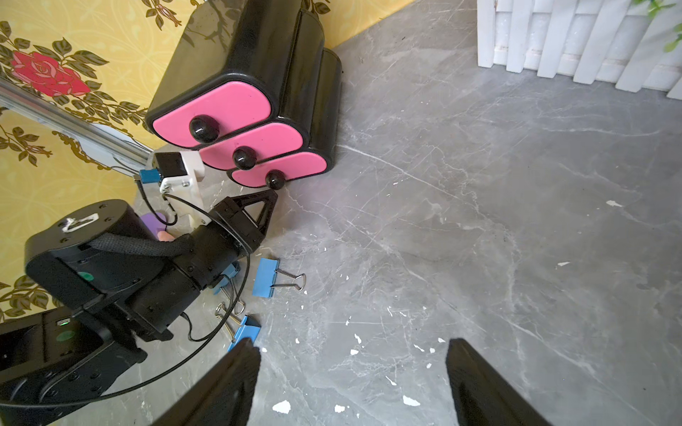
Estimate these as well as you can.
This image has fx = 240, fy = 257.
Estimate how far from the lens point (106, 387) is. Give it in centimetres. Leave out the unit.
21.4
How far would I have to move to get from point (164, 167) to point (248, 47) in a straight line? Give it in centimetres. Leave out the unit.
15.9
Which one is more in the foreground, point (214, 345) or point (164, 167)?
point (164, 167)
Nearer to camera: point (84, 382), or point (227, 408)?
point (227, 408)
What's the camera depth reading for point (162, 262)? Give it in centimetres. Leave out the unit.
23.5
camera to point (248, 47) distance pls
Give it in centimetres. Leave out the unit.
25.5
